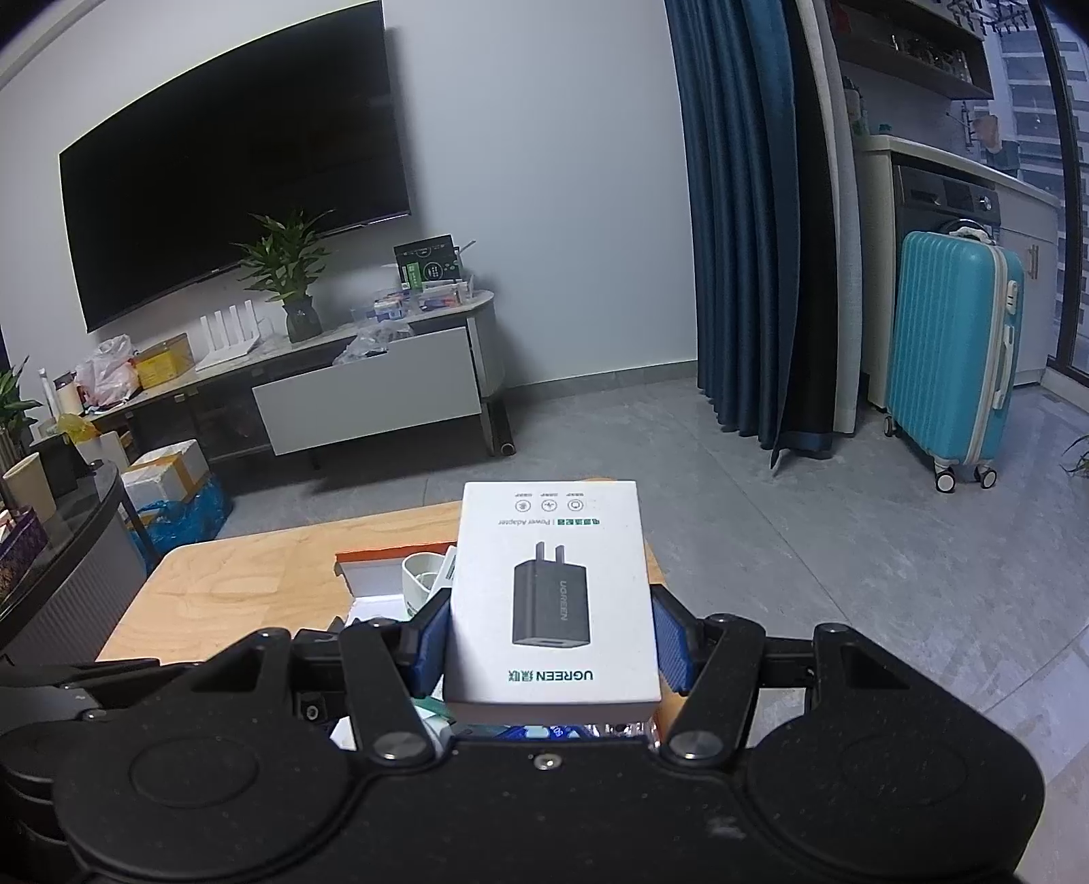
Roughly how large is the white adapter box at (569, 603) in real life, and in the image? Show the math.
Real size ≈ 5.1 cm
Endpoints: (451, 603), (650, 603)
Size in the image = 650 − 451 = 199 px
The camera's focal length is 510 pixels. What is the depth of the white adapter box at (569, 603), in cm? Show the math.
Depth = focal length × real size / size in the image = 510 × 5.1 / 199 = 13.1 cm
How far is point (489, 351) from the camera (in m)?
1.33
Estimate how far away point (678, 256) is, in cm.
152.9
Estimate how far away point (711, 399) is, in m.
1.58
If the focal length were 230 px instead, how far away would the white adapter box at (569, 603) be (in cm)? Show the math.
Depth = focal length × real size / size in the image = 230 × 5.1 / 199 = 5.9 cm
